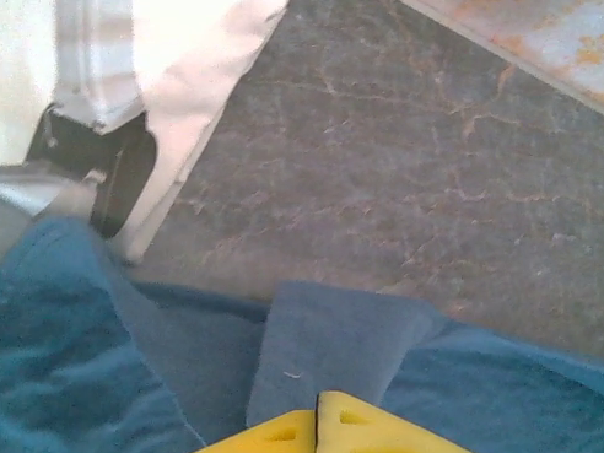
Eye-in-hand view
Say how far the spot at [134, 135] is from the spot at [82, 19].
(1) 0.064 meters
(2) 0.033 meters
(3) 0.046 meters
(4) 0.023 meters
(1) 0.064 meters
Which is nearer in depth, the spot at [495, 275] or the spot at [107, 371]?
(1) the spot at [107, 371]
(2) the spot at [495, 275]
(1) the spot at [107, 371]
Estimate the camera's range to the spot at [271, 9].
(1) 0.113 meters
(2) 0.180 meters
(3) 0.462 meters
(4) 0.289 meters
(4) 0.289 meters
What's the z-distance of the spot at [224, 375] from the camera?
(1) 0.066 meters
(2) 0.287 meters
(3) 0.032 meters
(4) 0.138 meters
(2) 0.287 meters
